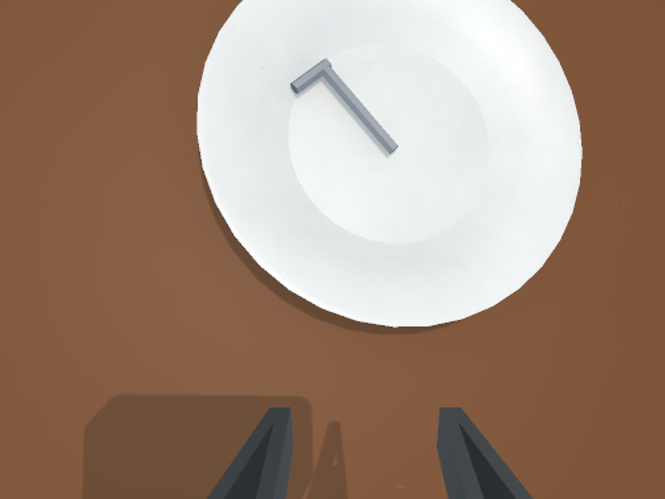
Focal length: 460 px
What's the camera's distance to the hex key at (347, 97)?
Roughly 22.0 cm from the viewpoint.
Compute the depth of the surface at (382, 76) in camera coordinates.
It's roughly 23.2 cm from the lens.
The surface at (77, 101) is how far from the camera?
Somewhere near 21.2 cm.
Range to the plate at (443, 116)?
The depth is 23.4 cm.
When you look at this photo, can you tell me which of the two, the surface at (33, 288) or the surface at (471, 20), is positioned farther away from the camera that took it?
Probably the surface at (471, 20).
